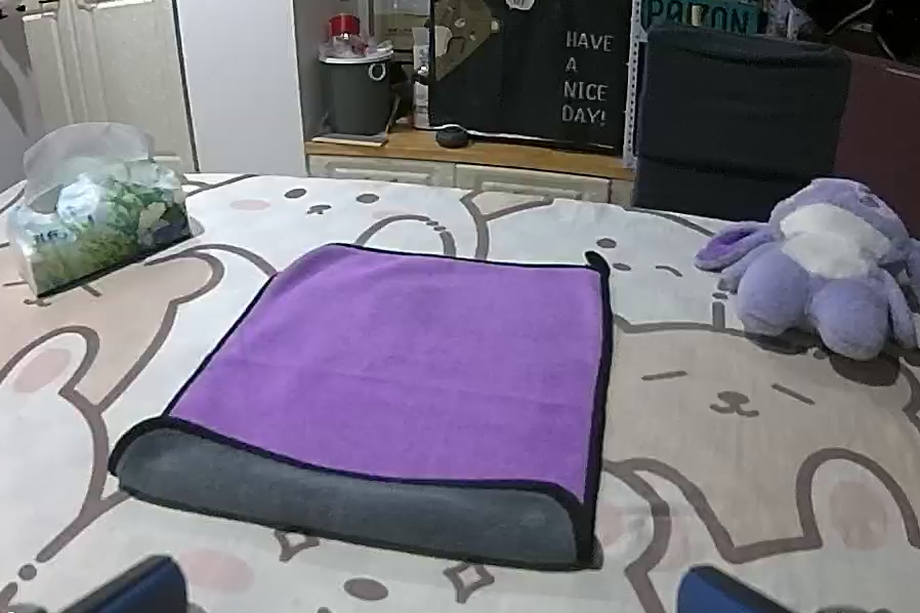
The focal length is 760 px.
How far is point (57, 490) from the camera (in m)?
0.457
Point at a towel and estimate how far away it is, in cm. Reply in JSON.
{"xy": [414, 373], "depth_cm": 54.5}
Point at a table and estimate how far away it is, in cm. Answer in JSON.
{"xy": [844, 476], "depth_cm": 45.6}
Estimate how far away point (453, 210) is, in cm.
77.5
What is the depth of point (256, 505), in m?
0.436
